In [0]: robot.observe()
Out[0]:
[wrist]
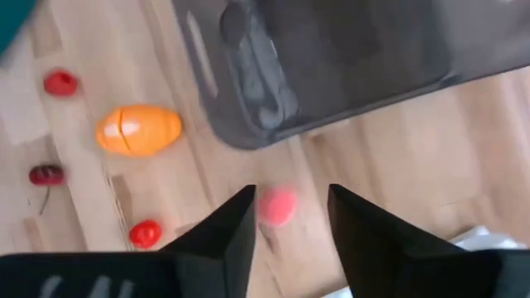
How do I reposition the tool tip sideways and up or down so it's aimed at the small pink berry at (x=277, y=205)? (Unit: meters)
0.004 metres left, 0.072 metres down.
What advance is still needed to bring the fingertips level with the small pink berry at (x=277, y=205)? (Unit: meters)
Approximately 0.106 metres.
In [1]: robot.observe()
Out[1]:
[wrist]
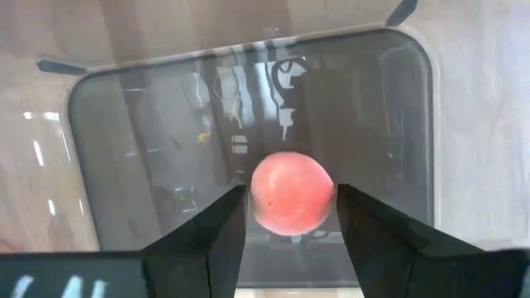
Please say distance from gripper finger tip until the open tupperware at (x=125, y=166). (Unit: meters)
Approximately 0.091 metres.
